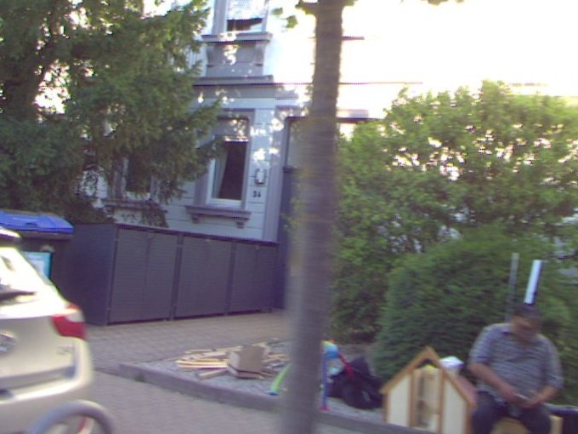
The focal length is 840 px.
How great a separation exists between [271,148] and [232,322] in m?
4.13

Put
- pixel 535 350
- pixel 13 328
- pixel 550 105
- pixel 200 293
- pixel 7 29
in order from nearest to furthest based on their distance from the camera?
pixel 13 328, pixel 535 350, pixel 550 105, pixel 7 29, pixel 200 293

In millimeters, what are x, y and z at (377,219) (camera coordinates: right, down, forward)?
(966, 38, 9231)

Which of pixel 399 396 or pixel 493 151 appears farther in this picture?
pixel 493 151

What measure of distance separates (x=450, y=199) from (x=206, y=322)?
5.41 meters

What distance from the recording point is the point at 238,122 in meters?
17.1

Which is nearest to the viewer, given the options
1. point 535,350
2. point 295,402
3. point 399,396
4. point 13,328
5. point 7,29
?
point 13,328

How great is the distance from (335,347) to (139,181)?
11.6 m

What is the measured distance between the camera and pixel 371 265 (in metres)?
9.32

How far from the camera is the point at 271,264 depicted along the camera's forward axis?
49.7ft

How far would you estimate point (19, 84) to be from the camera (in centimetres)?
1399

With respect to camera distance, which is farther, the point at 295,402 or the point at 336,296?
the point at 295,402

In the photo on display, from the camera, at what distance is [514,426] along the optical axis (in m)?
5.90

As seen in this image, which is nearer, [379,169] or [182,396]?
[182,396]

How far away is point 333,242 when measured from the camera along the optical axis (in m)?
2.53

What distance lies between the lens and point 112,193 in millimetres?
15049

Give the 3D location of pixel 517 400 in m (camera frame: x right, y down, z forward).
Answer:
(1.57, 1.21, 5.73)

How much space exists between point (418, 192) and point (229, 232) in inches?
309

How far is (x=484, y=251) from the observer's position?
789 centimetres

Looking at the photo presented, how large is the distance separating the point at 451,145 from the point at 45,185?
19.7ft

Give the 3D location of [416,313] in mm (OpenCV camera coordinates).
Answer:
(1164, 859, 7676)

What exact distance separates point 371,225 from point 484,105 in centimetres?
195

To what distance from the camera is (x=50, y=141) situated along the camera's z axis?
11.1 meters
